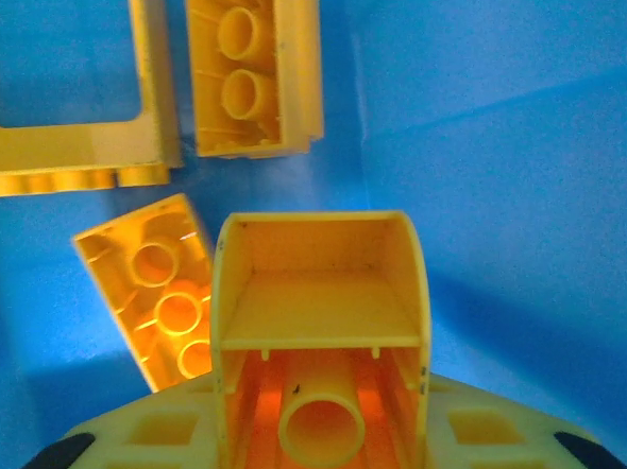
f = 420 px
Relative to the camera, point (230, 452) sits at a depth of 0.063 m.
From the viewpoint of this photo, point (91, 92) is 0.124 m away.
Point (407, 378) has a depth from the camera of 0.066 m.
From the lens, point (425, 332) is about 0.060 m away.
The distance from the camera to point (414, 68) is 0.105 m.
